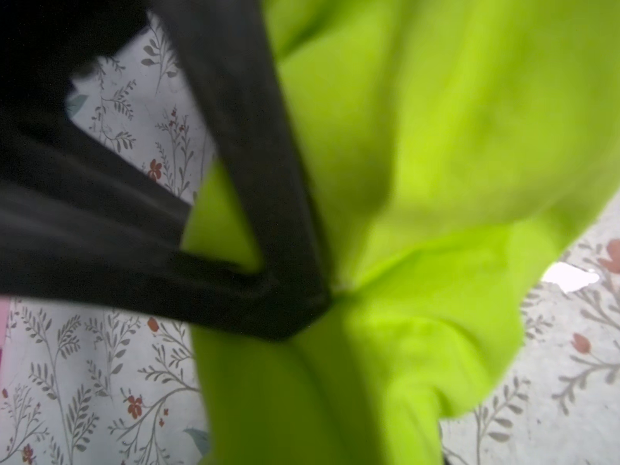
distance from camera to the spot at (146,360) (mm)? 169 mm
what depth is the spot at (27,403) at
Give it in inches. 8.3 in
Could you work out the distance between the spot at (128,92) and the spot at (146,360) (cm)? 17.6 cm
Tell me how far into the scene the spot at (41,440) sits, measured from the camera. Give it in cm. 20.0 cm
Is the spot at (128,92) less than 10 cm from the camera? No
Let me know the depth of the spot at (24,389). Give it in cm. 21.3 cm
